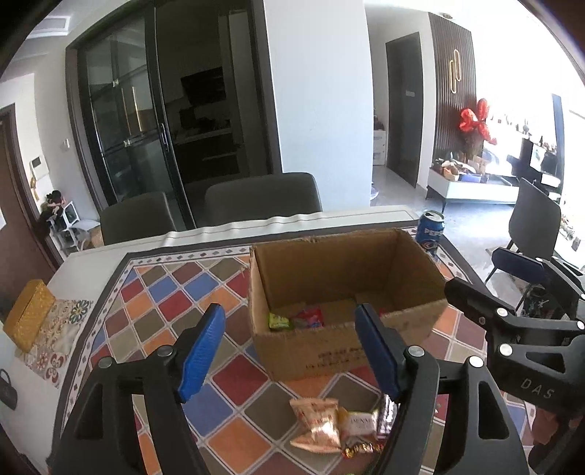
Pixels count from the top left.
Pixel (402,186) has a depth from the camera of 2594 mm.
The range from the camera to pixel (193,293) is 451 mm.
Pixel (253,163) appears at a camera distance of 1492 mm.
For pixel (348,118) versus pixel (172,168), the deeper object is pixel (172,168).
